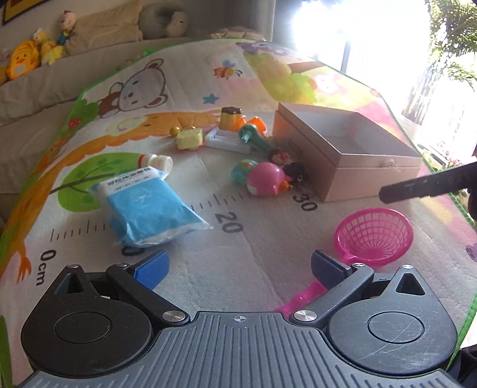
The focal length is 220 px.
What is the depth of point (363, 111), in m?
0.515
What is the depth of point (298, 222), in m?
0.237
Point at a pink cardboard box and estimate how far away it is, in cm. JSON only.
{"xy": [350, 156], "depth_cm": 23.0}
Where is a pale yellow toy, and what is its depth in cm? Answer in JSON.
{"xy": [191, 138], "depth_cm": 32.0}
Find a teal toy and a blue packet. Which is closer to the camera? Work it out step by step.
Teal toy: pixel (239, 175), depth ≈ 27.0 cm
Blue packet: pixel (148, 214), depth ≈ 16.8 cm
Depths: 16.8 < 27.0
Closer: blue packet
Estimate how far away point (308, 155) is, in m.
0.289
